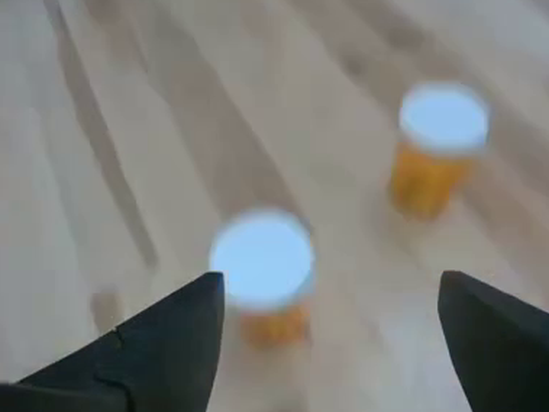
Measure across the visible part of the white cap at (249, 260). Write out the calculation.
True span: about 4.4 cm
Edge pixels: (210, 260), (313, 260)
Span in the image = 313 - 210 = 103 px
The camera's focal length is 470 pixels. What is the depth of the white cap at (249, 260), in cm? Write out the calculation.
Depth = focal length * true span / span in the image = 470 * 4.4 / 103 = 20.1 cm
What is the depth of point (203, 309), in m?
0.09
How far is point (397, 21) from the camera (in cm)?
38.3
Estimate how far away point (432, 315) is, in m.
0.25
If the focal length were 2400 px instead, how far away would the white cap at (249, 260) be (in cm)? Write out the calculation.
Depth = focal length * true span / span in the image = 2400 * 4.4 / 103 = 102.5 cm
